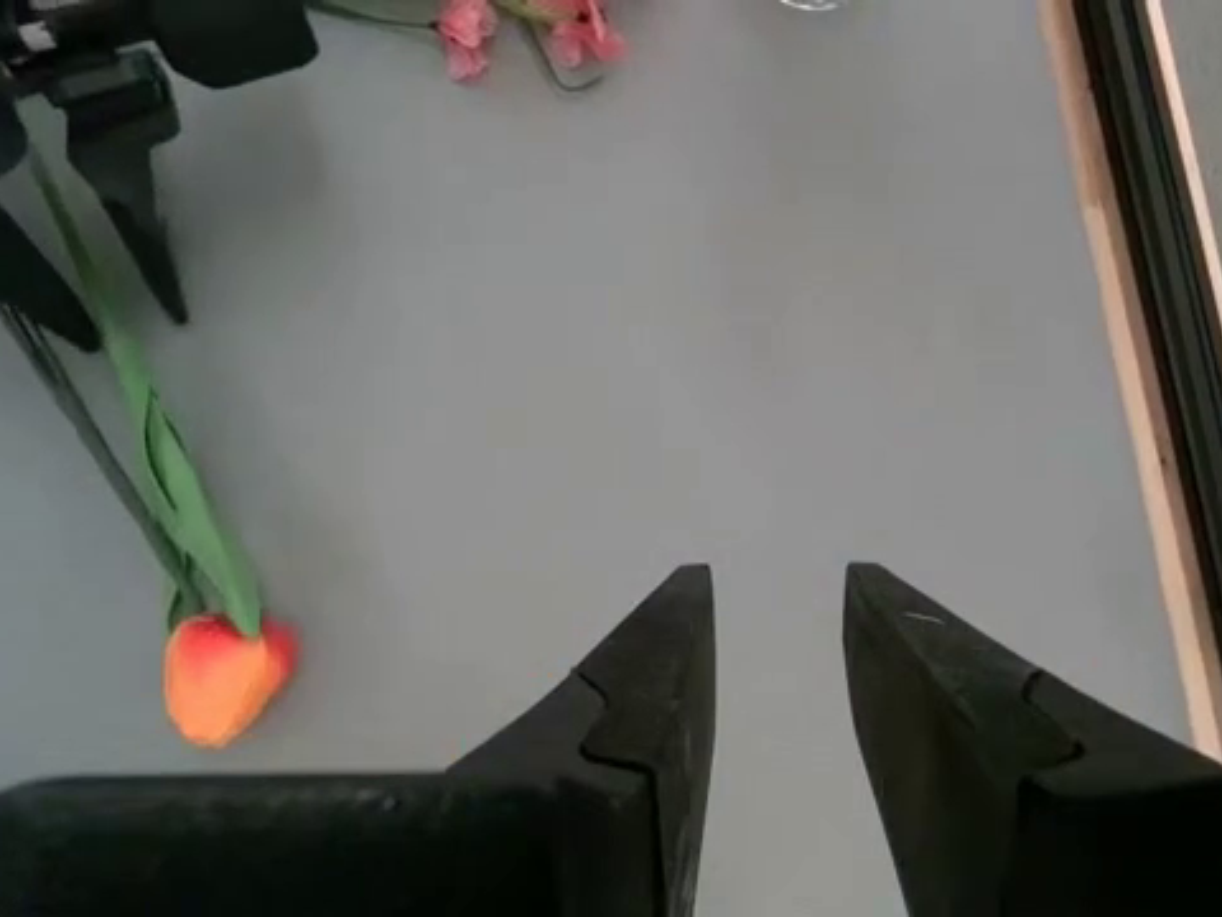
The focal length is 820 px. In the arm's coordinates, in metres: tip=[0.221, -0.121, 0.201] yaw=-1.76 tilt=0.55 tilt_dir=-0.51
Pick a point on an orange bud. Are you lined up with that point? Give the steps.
Orange bud: pixel (227, 671)
Where the gripper would land: (625, 597)
Offset right in the image ≈ -0.128 m
Offset up in the image ≈ -0.023 m
Image right, in the arm's axes = (cos(yaw), sin(yaw)) = (cos(-1.76), sin(-1.76)) = (-0.188, -0.982)
Image up, in the arm's axes = (-sin(yaw), cos(yaw)) = (0.982, -0.188)
Move = offset right × image right + offset up × image up = -0.128 × (-0.188, -0.982) + (-0.023) × (0.982, -0.188) = (0.001, 0.130) m
Goal = tip + move = (0.221, -0.121) + (0.001, 0.130) = (0.222, 0.009) m
Length of the move = √(0.001² + 0.130²) = 0.130 m
Lined up (within 0.02 m)? 0.130 ≥ 0.02, so no
